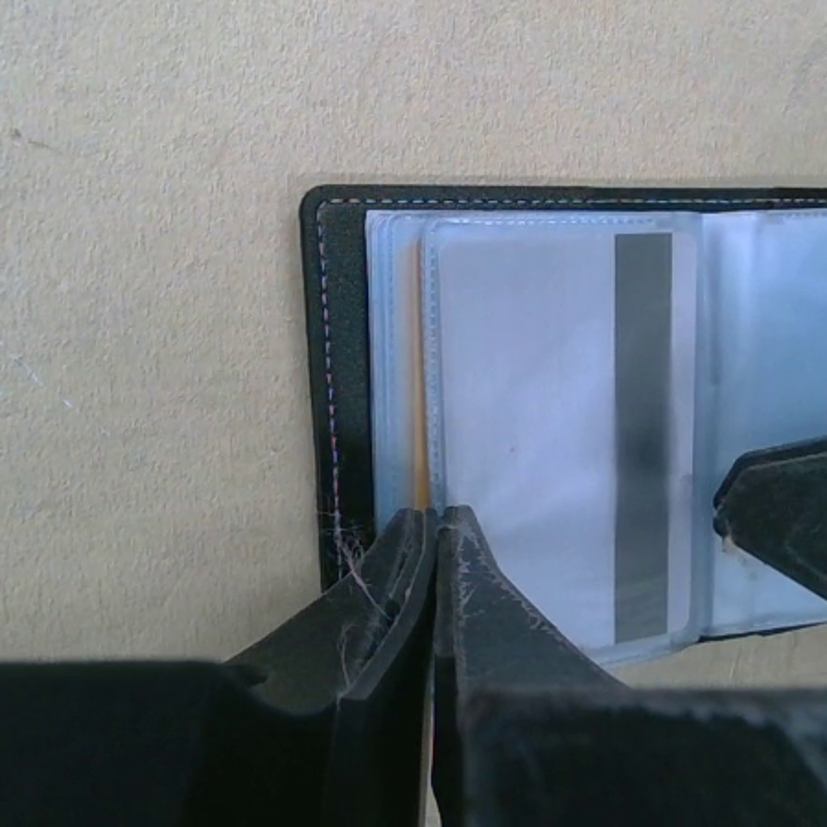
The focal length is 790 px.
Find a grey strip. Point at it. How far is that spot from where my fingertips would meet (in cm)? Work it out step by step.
Where the fingertips would meet: at (438, 526), depth ≈ 14.8 cm
Grey strip: at (643, 251), depth ≈ 15.4 cm
Forward = object depth - fingertip depth = 15.4 - 14.8 = 0.6 cm
Right of the fingertips ≈ 4.0 cm
Down from the fingertips ≈ -5.2 cm
Straight-line distance = √(forward² + right² + down²) = √(0.6² + 4.0² + (-5.2)²) = 6.6 cm
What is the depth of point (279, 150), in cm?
14.5
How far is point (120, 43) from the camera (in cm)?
13.5
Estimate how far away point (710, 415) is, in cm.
16.5
